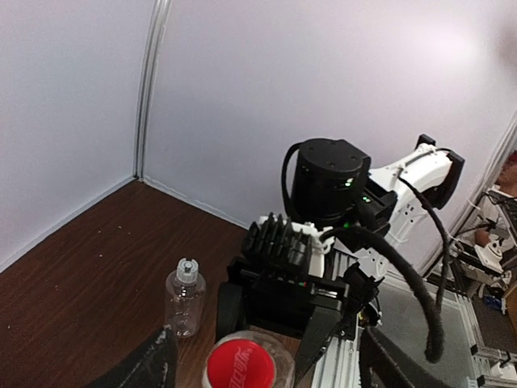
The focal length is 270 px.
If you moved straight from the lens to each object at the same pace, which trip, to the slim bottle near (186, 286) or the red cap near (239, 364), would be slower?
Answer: the slim bottle
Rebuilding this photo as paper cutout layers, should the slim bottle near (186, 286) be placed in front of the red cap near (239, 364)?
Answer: no
